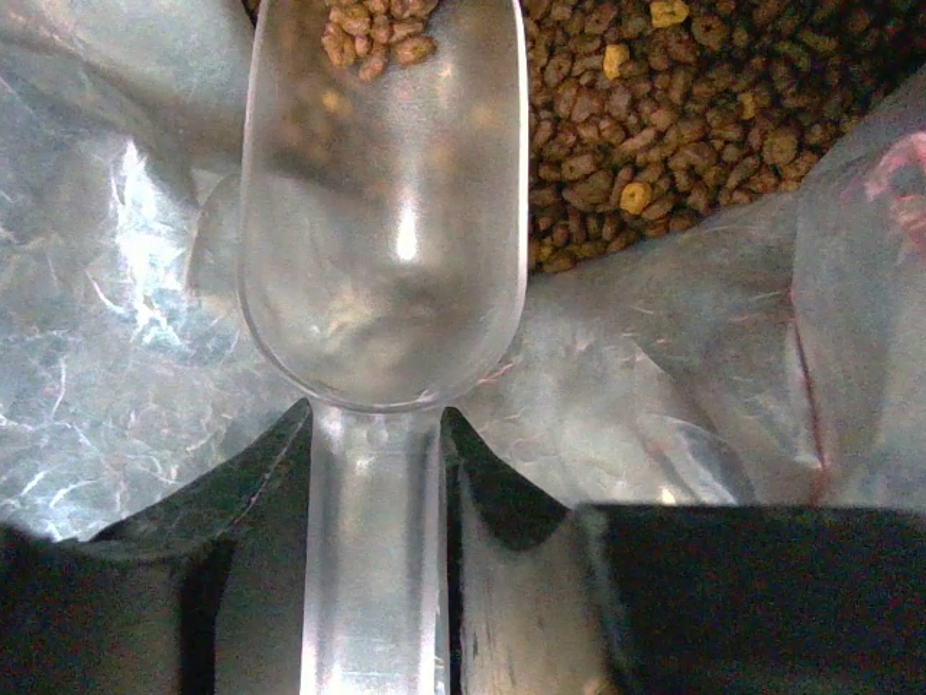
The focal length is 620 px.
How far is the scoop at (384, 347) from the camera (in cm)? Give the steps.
Real span ~ 5.2 cm
Endpoints: (261, 347), (507, 347)
Apparent span = 507 - 261 = 246 px
Depth = focal length * real span / apparent span = 620 * 5.2 / 246 = 13.1 cm
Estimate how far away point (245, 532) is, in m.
0.082
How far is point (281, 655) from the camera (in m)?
0.105
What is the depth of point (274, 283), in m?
0.135
